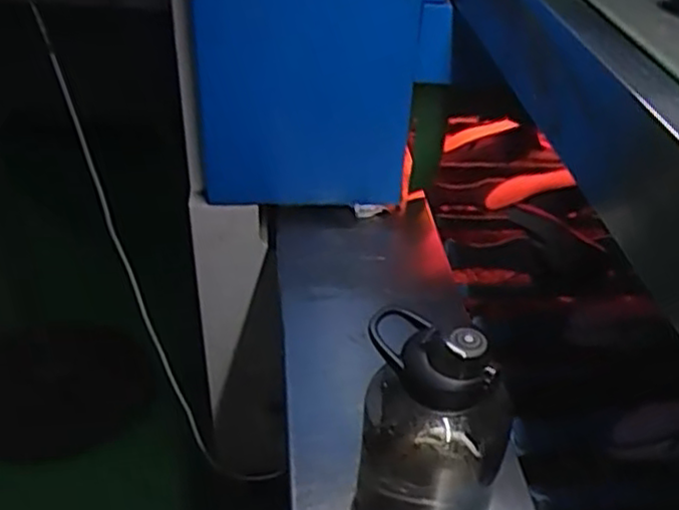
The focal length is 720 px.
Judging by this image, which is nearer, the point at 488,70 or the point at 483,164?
the point at 488,70

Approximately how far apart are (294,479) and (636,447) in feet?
1.303

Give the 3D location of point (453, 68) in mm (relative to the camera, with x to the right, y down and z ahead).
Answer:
(169, -267, 1059)

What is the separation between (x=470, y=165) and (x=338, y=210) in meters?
0.386

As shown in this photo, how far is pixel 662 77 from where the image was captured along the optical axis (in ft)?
1.602

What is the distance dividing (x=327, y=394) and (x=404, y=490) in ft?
0.684

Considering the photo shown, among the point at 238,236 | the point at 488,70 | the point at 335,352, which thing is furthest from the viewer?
the point at 238,236

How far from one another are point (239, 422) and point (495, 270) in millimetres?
572

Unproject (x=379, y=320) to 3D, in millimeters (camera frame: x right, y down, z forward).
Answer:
(35, 55, 598)

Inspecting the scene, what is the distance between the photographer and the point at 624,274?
112.2cm

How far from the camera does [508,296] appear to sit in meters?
1.185

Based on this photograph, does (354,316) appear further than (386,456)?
Yes

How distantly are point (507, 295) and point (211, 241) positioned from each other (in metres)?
0.487

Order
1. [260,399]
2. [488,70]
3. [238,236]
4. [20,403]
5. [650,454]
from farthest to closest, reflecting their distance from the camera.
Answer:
[20,403], [260,399], [238,236], [488,70], [650,454]

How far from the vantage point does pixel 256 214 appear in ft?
3.667

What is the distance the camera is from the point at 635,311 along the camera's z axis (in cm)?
92.9

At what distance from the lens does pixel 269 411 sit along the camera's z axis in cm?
135.2

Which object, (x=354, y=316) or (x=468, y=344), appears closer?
(x=468, y=344)

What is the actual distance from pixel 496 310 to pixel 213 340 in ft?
1.652

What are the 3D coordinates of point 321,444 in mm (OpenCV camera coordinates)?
(-18, 204, 769)

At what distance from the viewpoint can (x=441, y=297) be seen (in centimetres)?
109.9

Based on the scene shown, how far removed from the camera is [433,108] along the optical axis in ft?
3.481

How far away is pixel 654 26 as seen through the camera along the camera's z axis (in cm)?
59.6
